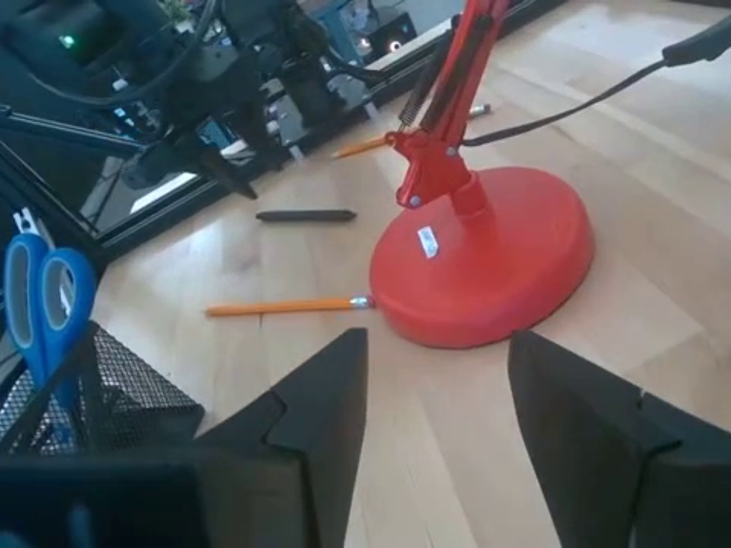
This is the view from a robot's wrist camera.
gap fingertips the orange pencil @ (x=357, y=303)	25 cm.
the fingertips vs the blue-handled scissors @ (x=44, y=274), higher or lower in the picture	Lower.
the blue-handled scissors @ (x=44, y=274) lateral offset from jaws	Left 21 cm.
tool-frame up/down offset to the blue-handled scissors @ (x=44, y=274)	Down 4 cm.
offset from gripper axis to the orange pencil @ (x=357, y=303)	Left 4 cm / down 9 cm.
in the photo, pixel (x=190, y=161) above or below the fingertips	Above.
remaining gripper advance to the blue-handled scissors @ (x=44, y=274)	16 cm.
